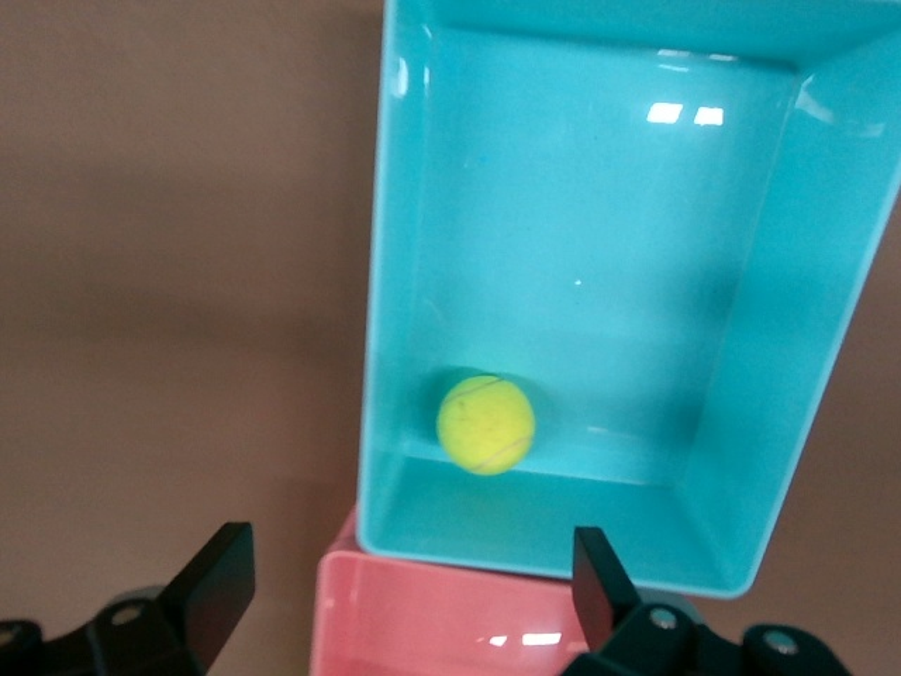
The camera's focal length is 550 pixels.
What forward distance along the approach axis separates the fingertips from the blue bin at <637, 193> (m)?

0.194 m

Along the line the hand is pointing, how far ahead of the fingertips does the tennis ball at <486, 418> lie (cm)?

17.4 cm

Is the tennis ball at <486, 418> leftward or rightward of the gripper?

right

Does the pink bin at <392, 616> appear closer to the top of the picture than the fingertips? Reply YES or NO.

NO

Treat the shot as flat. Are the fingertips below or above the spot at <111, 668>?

above

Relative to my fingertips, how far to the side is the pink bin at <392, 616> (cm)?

4.0 cm left

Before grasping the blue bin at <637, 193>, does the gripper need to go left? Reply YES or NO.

NO

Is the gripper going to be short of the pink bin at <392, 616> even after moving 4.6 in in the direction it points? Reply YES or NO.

YES

